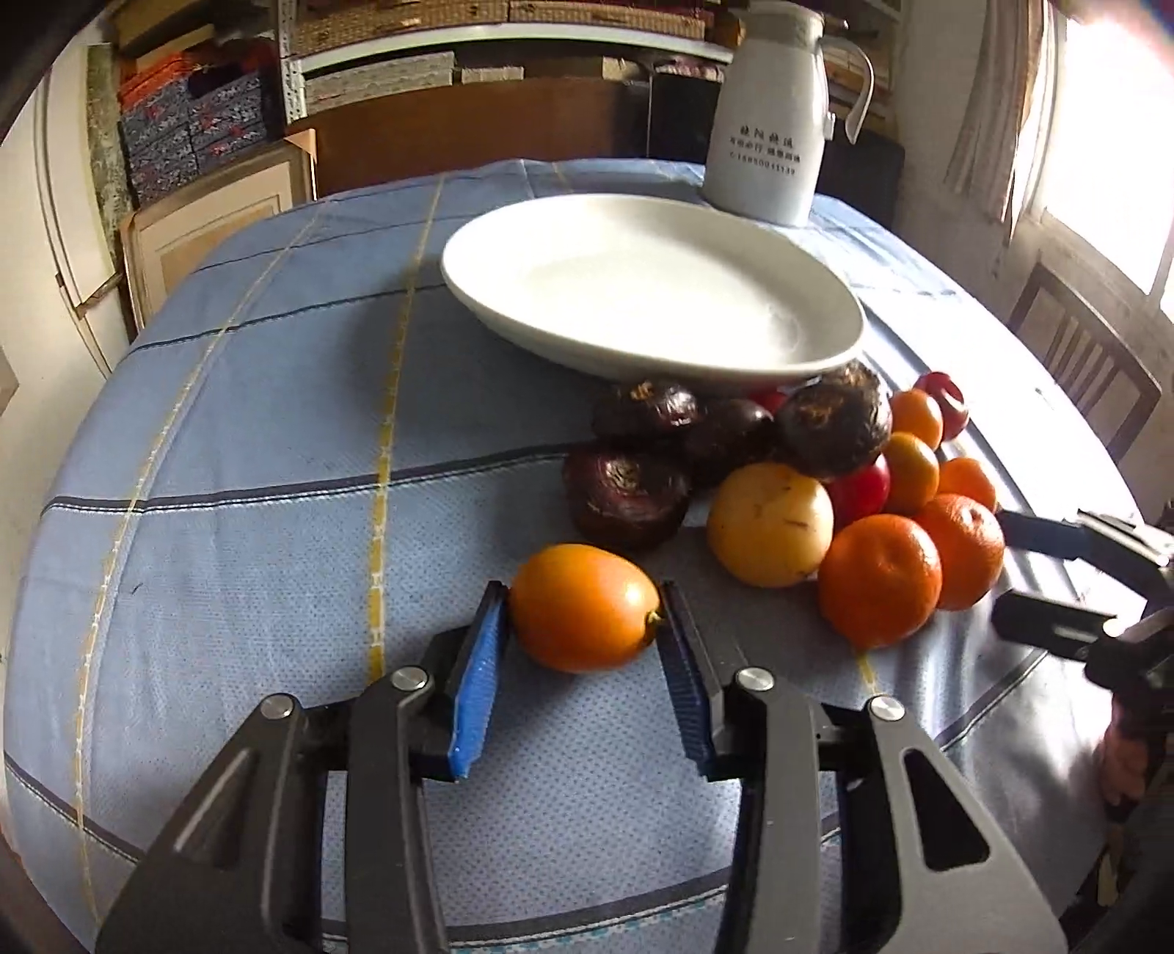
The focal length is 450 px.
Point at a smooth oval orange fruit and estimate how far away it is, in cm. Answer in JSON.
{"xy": [580, 604], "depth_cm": 10.2}
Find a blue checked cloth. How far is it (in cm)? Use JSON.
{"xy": [307, 468], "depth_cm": 17.1}
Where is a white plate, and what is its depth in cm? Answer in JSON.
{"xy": [609, 286], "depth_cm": 26.8}
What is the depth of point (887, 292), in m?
0.338
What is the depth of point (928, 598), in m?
0.108
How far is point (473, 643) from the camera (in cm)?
8.9
